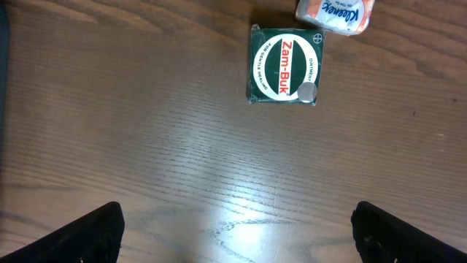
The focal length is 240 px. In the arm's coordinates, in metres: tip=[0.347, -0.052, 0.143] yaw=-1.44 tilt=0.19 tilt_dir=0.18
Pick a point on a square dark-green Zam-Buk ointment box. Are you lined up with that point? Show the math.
Square dark-green Zam-Buk ointment box: pixel (286, 59)
Where the gripper would land: (236, 126)
Offset right in the picture ≈ 0.041 m
Offset up in the picture ≈ 0.065 m
Picture right, in the arm's axes = (cos(yaw), sin(yaw)) = (cos(-1.44), sin(-1.44)) = (0.130, -0.991)
Picture up, in the arm's axes = (-sin(yaw), cos(yaw)) = (0.991, 0.130)
Move = offset right × picture right + offset up × picture up = 0.041 × (0.130, -0.991) + 0.065 × (0.991, 0.130) = (0.070, -0.032) m
Target = tip + move = (0.347, -0.052) + (0.070, -0.032) = (0.417, -0.084) m
Distance to move = √(0.070² + (-0.032)²) = 0.077 m
Lined up (within 0.02 m)? 0.077 ≥ 0.02, so no
